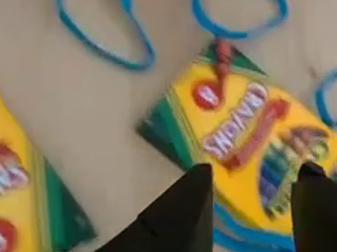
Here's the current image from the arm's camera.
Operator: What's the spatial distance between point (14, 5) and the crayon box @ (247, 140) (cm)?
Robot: ~14.1 centimeters.
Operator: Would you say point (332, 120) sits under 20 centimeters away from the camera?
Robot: No.
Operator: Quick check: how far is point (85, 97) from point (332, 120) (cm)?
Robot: ~14.2 centimeters.
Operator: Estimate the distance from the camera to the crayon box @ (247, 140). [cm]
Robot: ~23.0 centimeters.
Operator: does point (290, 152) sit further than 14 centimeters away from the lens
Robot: Yes.
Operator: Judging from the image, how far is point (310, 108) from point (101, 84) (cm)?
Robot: ~12.2 centimeters.
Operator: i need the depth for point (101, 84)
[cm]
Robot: ~23.4 centimeters.
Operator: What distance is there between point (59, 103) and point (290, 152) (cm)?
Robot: ~12.3 centimeters.
